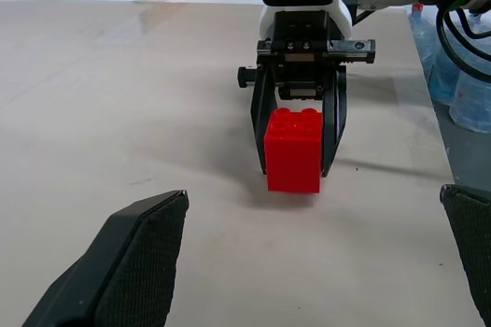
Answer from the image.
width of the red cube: 3.1 cm
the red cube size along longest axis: 4.6 cm
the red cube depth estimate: 20.2 cm
